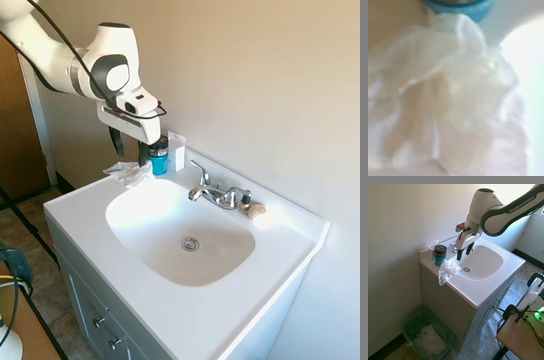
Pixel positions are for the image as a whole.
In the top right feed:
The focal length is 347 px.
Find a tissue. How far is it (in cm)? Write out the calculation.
Position in the image: (418, 100)
Edge pixels: (401, 167), (412, 28)
Apparent size = sqrt((412 - 401)**2 + (167 - 28)**2) = 139 px
Physical size ~ 10.1 cm
Depth = focal length * physical size / apparent size = 347 * 10.1 / 139 = 25.2 cm
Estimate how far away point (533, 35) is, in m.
0.283
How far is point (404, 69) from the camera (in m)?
0.253
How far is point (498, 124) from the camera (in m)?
0.236
